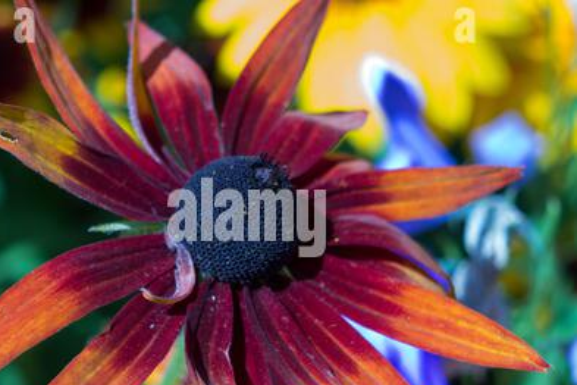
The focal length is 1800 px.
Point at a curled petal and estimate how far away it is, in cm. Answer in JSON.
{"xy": [52, 303], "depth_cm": 27.0}
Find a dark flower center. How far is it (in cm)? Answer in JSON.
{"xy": [248, 246], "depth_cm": 27.9}
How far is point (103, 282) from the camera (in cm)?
27.7
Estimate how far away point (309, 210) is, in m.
0.29
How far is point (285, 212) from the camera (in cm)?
28.2
